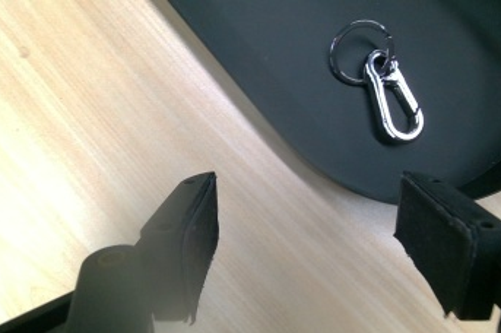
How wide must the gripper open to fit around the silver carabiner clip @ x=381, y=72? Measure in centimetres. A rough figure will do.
2
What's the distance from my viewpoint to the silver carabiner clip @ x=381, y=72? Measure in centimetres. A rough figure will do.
16
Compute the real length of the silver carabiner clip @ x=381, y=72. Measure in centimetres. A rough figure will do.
5
